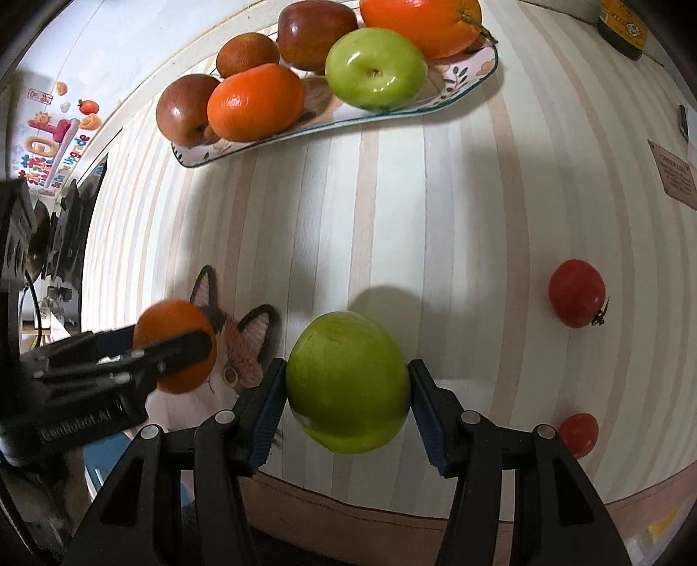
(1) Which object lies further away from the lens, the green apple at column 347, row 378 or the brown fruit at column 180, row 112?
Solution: brown fruit
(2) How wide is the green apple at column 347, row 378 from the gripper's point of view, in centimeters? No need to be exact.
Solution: 5
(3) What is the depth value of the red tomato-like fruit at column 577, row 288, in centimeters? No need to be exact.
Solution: 9
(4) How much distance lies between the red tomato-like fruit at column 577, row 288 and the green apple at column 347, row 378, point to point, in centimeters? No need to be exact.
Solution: 11
